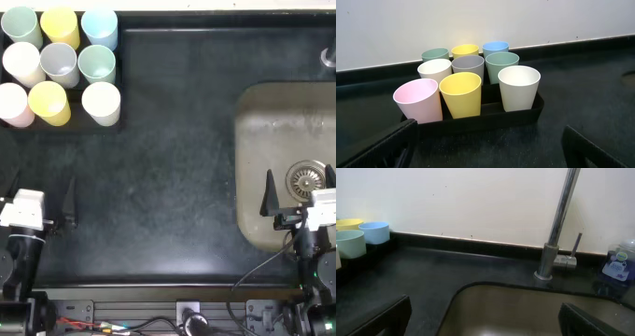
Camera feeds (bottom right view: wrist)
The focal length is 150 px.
[request] How far should you strafe to line up with the soap bottle near (616,269)?
[reply] 33.4 centimeters right
[request] How far forward must the end effector still travel before its fingertips come level with the soap bottle near (616,269)?
[reply] 26.1 centimeters
